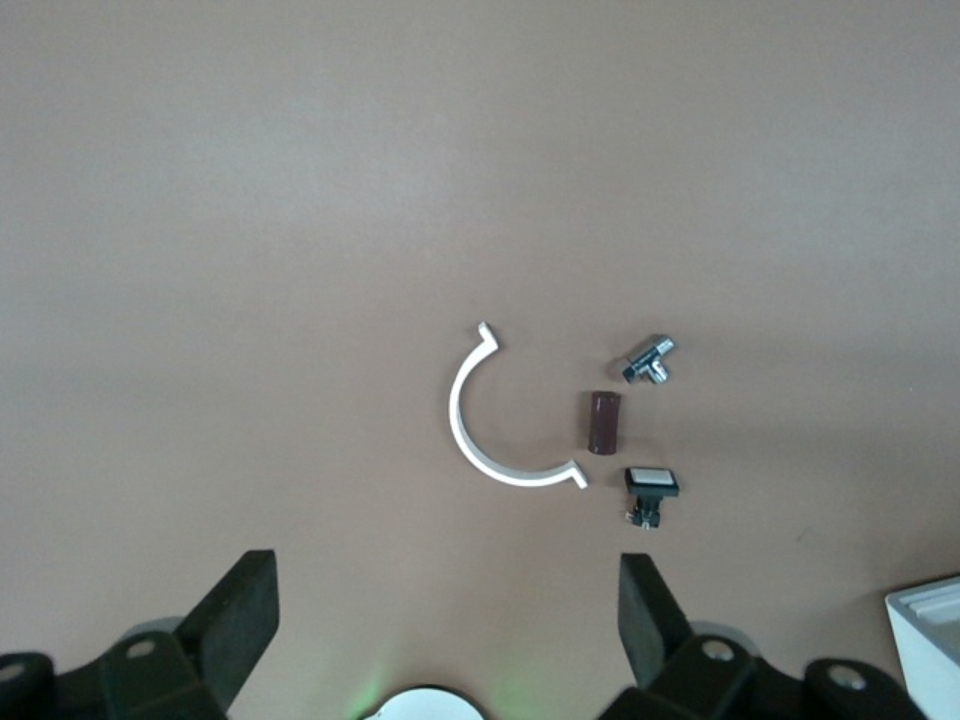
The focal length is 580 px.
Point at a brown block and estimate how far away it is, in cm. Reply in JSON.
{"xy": [603, 422], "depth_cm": 58.9}
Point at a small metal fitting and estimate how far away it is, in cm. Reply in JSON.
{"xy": [651, 360], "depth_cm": 57.4}
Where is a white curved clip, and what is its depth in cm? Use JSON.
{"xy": [470, 452], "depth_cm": 60.8}
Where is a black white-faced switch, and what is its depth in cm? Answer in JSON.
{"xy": [651, 488], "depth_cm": 59.1}
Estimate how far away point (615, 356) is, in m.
0.596
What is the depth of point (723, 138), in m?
0.545
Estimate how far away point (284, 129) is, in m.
0.572
